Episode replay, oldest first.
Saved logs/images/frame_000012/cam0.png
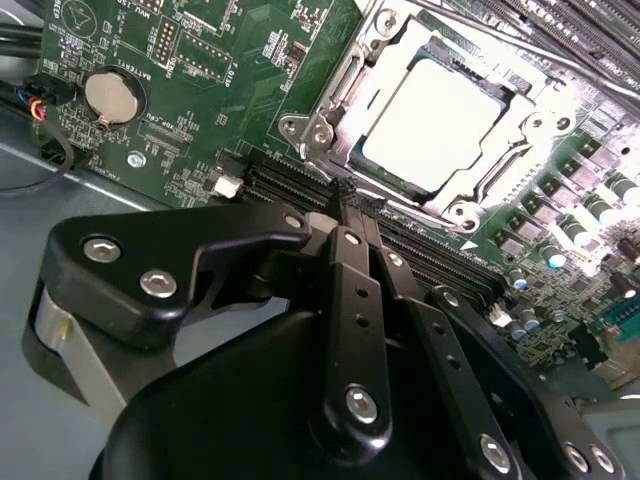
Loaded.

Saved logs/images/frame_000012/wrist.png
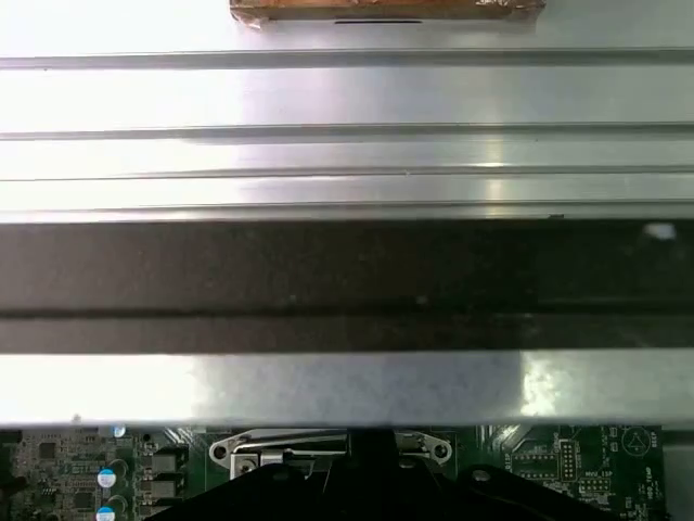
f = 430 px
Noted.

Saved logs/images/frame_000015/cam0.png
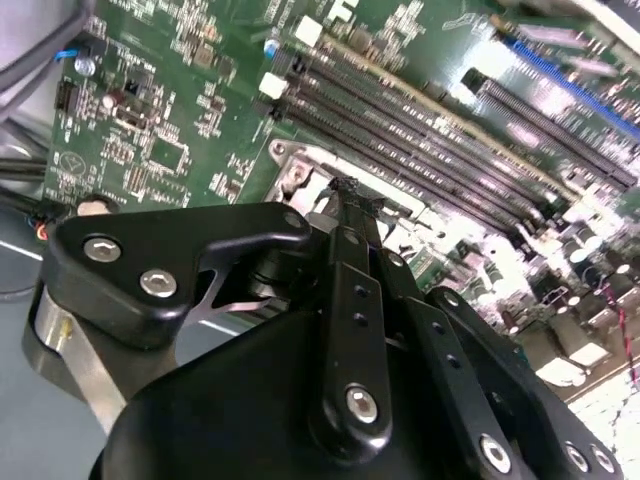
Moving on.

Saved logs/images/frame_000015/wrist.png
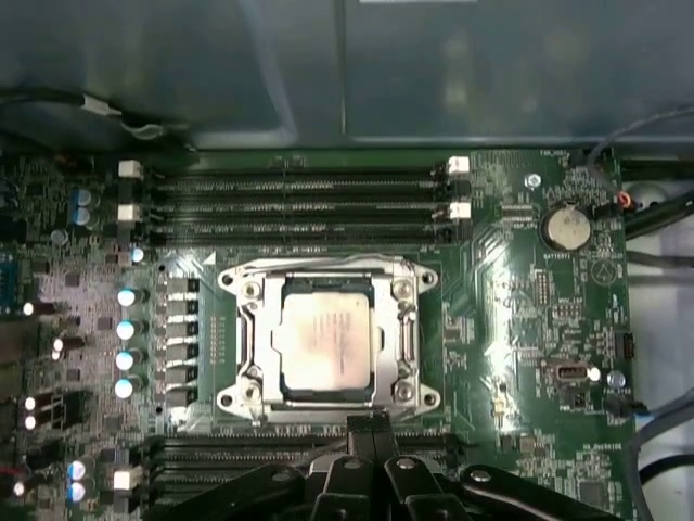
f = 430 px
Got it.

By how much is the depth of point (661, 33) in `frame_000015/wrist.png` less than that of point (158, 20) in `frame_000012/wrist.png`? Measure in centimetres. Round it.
10 cm
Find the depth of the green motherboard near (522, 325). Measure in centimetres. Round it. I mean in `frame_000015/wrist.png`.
20 cm
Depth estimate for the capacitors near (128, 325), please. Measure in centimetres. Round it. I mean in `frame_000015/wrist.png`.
19 cm
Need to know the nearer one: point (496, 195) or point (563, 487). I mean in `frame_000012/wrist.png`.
point (563, 487)
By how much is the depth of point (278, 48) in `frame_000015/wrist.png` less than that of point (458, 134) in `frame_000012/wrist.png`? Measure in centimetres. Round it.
9 cm
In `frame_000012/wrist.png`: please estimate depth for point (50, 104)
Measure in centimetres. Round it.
22 cm
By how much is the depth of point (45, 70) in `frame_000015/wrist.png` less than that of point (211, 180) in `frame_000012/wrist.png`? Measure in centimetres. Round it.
8 cm
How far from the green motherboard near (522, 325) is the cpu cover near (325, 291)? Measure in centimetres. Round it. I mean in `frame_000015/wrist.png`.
9 cm
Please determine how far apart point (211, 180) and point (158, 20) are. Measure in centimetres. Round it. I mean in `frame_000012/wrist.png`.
9 cm
